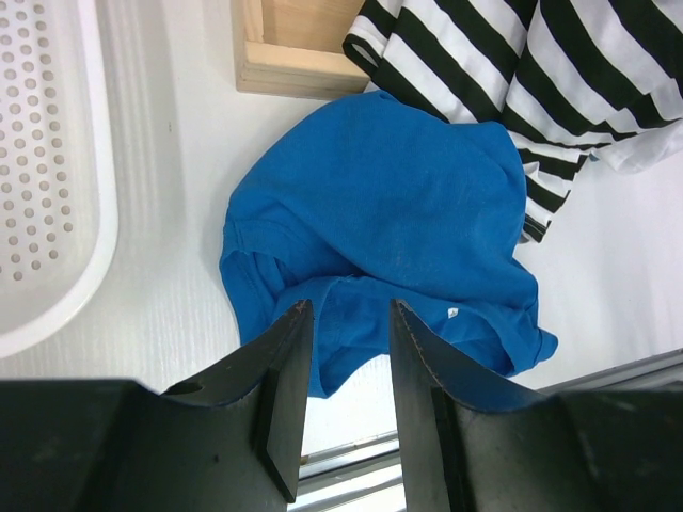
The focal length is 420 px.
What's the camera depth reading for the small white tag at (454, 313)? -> 37.1 cm.
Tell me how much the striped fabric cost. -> I can't tell from the photo.
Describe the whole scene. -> A crumpled piece of blue fabric lies on a white surface in front of a dark two-fingered gripper. Black and white striped fabric and part of a light wooden box are at the top, and a white plastic basket with round holes is on the left. Metallic rails run along the lower right.
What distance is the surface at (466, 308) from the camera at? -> 35.2 cm.
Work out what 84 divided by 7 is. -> 12
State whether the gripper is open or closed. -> It's open.
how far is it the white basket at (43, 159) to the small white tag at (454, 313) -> 33.9 cm.
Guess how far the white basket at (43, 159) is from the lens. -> 28.5 cm.
